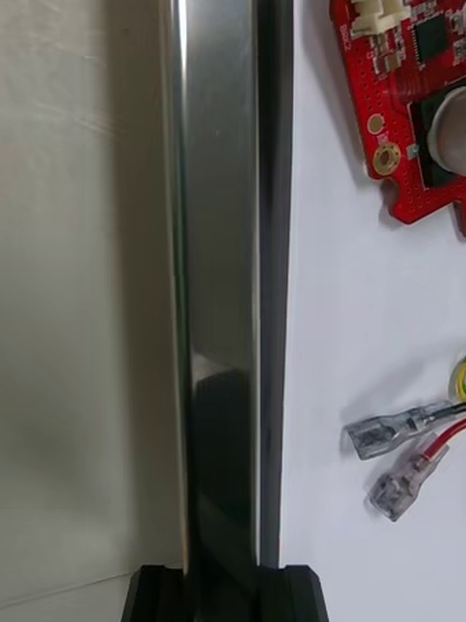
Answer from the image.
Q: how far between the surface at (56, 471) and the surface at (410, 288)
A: About 8.9 centimetres.
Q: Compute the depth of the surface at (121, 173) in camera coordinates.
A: Close to 9.6 centimetres.
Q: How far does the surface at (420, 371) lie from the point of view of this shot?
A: Its depth is about 13.7 centimetres.
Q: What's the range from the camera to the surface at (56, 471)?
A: Its depth is about 10.6 centimetres.
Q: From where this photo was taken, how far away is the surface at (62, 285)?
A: The surface at (62, 285) sits about 9.8 centimetres away.
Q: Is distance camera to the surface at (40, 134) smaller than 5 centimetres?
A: No.
